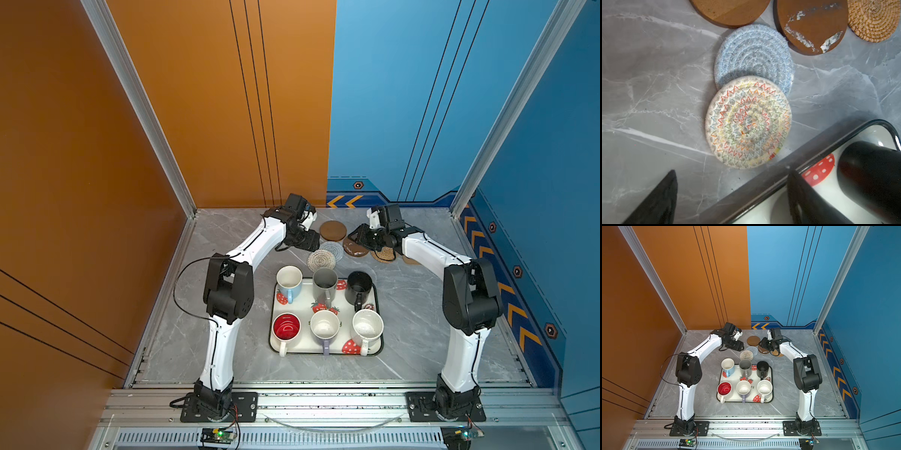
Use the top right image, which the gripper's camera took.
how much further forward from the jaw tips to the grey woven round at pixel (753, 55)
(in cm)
13.2 centimeters.

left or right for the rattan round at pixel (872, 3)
Right.

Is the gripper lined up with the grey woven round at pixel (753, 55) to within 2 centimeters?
No.

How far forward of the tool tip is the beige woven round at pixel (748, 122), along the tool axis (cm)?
9.1 centimeters.

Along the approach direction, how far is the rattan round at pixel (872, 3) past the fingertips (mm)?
205 millimeters.

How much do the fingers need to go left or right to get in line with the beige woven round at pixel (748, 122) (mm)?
19 millimeters right.

